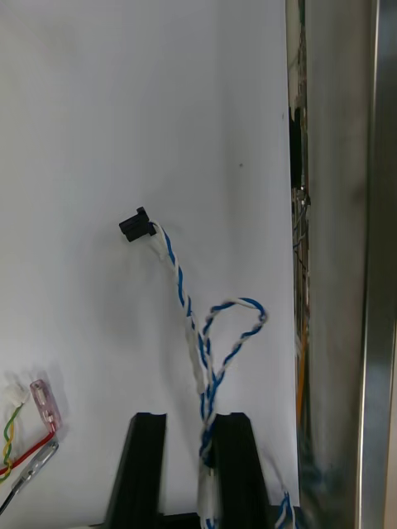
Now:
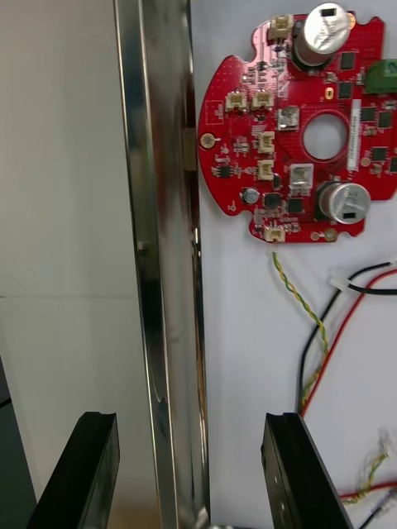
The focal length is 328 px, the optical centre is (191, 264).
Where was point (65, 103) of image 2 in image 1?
out of view
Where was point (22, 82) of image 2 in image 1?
out of view
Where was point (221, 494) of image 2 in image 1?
out of view
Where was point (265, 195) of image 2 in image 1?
out of view
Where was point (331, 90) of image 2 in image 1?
out of view
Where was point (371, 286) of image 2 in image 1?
out of view
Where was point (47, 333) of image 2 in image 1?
out of view
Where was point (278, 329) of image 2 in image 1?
out of view
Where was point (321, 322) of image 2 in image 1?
out of view
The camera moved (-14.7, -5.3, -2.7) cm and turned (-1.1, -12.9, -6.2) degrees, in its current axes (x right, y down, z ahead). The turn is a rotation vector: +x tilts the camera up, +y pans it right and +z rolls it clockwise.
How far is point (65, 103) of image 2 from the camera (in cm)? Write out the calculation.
In image 1: out of view, so can't triangulate
Depth ≈ 16.3 cm
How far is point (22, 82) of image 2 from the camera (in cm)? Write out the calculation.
In image 1: out of view, so can't triangulate
Depth ≈ 16.4 cm
